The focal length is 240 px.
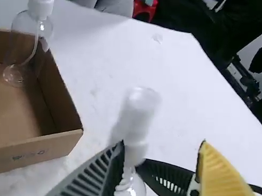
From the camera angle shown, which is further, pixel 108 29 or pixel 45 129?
pixel 108 29

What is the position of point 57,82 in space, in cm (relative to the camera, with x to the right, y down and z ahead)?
(-9.0, -1.9, 30.6)

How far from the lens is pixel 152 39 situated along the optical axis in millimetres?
571

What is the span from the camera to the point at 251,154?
42.7 cm

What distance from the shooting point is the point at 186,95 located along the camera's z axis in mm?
470

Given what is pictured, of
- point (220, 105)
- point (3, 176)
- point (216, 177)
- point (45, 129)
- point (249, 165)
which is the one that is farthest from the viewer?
point (220, 105)

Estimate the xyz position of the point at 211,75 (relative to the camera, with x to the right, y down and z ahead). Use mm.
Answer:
(196, -55, 577)

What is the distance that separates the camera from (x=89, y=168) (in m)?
0.10

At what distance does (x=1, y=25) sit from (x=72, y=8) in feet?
0.52

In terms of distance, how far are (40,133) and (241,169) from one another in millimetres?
314

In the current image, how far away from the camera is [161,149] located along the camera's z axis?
34.9 cm

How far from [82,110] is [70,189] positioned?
0.26 m

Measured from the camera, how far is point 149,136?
0.36m

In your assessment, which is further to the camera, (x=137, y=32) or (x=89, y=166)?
(x=137, y=32)

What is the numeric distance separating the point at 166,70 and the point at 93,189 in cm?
43.2

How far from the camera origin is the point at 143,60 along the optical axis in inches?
19.44

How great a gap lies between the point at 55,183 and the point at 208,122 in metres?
0.29

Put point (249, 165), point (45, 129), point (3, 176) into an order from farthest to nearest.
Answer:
1. point (249, 165)
2. point (45, 129)
3. point (3, 176)

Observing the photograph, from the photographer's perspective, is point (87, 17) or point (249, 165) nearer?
point (249, 165)

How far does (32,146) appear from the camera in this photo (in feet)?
0.74

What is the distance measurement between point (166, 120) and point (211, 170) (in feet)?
0.97

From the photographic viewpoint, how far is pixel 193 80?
0.52 meters

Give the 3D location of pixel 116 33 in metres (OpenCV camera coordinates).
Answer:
(-0.030, -0.137, 0.518)
